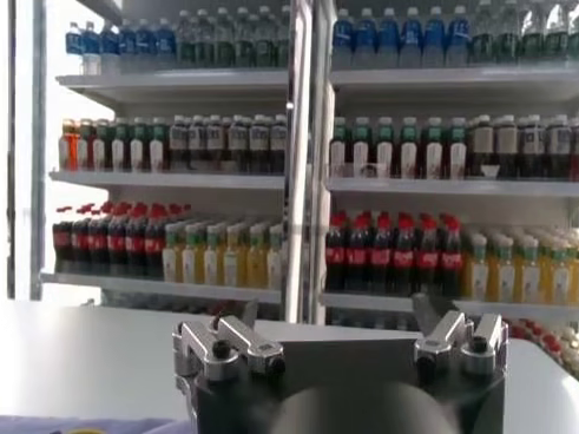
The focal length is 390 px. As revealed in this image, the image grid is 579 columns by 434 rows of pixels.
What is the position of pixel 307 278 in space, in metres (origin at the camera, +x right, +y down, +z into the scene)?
(0.055, 0.185, 1.168)

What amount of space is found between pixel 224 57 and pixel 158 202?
2.302 ft

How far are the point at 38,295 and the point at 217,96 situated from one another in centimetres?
160.5

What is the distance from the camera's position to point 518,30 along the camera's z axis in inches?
45.30

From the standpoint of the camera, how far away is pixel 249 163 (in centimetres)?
135.2

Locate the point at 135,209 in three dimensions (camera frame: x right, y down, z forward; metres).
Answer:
(-0.578, -0.028, 1.537)

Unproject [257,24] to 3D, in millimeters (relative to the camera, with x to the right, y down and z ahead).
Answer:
(-104, -648, 1337)

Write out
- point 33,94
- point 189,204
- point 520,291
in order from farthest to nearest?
1. point 33,94
2. point 189,204
3. point 520,291

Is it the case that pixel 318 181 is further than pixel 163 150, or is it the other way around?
pixel 163 150

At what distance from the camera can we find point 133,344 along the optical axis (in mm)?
612

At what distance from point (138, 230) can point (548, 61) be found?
143.0 cm

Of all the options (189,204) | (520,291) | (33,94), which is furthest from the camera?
(33,94)

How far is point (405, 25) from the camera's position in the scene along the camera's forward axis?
4.015 feet

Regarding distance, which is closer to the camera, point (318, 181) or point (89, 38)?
point (318, 181)

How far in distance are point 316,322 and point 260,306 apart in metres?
0.327

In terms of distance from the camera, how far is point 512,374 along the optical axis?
50.0 cm

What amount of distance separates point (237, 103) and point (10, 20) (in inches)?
30.10

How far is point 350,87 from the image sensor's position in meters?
1.276

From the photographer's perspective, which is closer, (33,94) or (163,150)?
(163,150)

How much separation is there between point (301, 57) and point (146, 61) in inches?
25.27

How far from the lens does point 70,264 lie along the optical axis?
1464 millimetres

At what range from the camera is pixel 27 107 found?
2.265 meters

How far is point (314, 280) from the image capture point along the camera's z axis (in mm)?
1208
